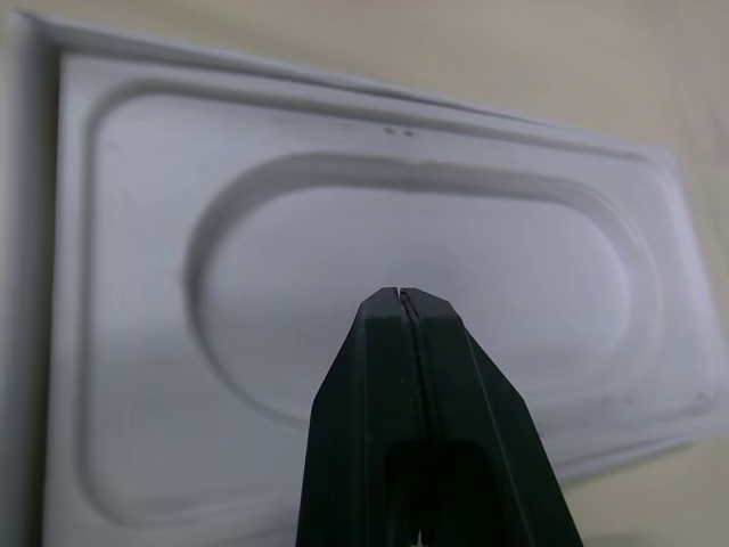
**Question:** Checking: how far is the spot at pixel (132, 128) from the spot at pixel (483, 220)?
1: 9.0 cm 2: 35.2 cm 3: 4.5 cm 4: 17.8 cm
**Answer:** 1: 9.0 cm

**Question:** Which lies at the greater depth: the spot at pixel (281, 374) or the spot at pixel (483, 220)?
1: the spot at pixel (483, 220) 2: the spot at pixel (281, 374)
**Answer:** 1: the spot at pixel (483, 220)

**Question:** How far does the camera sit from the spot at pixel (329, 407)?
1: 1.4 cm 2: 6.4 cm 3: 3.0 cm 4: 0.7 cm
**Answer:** 2: 6.4 cm

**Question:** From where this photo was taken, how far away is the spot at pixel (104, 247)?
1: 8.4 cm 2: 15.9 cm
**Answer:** 1: 8.4 cm

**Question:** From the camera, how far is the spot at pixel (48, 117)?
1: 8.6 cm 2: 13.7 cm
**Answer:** 1: 8.6 cm

